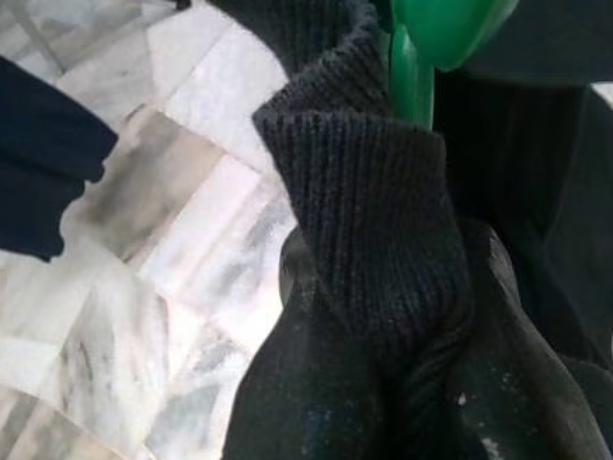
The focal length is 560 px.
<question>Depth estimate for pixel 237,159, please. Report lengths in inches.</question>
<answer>40.4 in</answer>
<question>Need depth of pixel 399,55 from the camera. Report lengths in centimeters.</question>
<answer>6.7 cm</answer>
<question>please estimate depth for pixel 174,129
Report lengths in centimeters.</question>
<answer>112.2 cm</answer>
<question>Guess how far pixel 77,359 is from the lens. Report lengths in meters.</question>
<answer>1.120 m</answer>
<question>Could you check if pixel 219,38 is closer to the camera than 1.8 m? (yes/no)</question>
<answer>yes</answer>
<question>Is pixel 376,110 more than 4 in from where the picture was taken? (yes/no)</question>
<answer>no</answer>
